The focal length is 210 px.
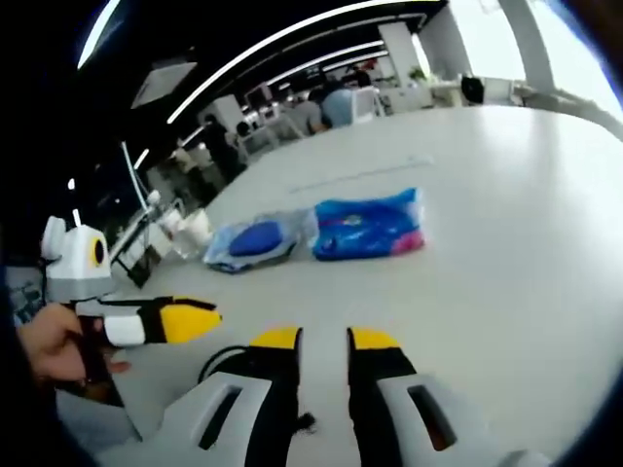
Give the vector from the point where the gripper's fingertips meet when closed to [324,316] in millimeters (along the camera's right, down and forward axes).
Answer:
(-8, 21, 61)

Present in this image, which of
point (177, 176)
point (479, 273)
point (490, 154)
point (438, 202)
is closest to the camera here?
point (479, 273)

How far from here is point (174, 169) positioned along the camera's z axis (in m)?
3.717

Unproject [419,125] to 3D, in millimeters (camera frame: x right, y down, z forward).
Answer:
(312, -354, 536)

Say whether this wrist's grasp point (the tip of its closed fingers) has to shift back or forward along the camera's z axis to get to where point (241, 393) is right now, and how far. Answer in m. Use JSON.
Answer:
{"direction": "back", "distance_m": 0.080}

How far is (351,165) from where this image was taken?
1.471 feet

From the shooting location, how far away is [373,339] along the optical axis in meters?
0.088

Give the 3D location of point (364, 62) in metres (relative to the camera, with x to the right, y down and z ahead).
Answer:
(1.090, -4.372, 3.714)

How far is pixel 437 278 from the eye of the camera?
0.556ft

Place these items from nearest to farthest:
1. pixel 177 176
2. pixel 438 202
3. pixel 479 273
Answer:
1. pixel 479 273
2. pixel 438 202
3. pixel 177 176

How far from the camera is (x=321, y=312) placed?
0.633 feet

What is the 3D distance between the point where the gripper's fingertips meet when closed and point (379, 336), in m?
0.041

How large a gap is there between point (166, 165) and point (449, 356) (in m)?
5.449

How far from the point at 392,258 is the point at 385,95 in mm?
3030

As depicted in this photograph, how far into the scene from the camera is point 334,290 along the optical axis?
208 mm

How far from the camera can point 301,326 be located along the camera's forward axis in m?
0.189

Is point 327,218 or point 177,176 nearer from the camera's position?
point 327,218

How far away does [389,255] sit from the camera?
0.215 meters

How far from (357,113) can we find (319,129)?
464mm

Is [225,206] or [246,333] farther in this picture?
[225,206]

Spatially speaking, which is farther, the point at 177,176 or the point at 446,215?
the point at 177,176

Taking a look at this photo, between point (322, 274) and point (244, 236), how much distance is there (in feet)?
0.595

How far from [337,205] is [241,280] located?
0.170 meters

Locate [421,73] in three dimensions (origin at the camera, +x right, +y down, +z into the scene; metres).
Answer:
(1.576, -2.559, 2.170)

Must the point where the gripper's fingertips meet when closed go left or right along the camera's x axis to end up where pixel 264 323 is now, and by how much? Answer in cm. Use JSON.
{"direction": "left", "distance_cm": 7.3}

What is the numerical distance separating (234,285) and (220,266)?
0.060 m

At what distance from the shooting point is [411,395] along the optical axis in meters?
0.048
